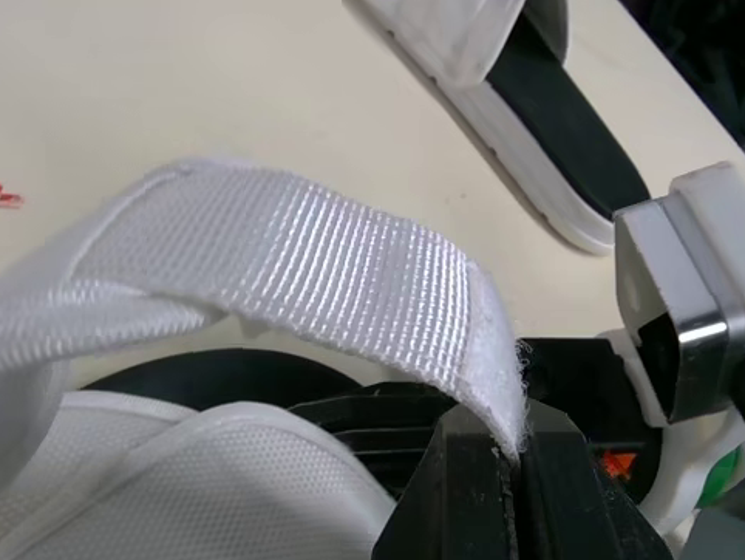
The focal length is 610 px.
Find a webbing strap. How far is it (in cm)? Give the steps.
Location: (300, 260)
Edges: (17, 264), (507, 327)
Size in pixels = √((507 − 17)² + (327 − 264)²) = 494 px
Physical size ≈ 6.0 cm
Depth = focal length × physical size ÷ size in pixels = 610 × 6.0 ÷ 494 = 7.4 cm
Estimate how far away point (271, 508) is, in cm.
12.3
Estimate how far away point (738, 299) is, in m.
0.118
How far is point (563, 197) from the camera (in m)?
0.320
